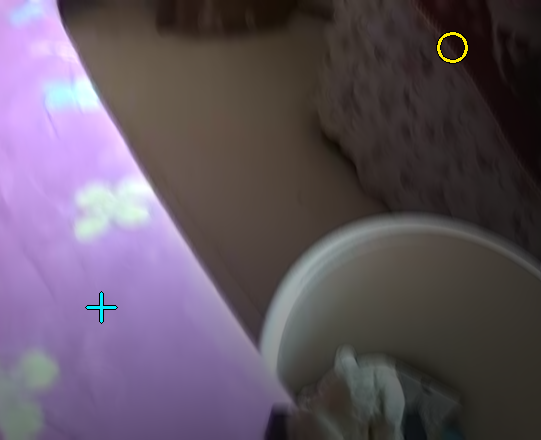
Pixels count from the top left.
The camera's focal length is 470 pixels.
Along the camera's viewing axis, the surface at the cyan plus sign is 16.0 centimetres out.
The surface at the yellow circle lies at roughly 57.5 centimetres from the camera.
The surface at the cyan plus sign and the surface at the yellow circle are 57.9 centimetres apart.
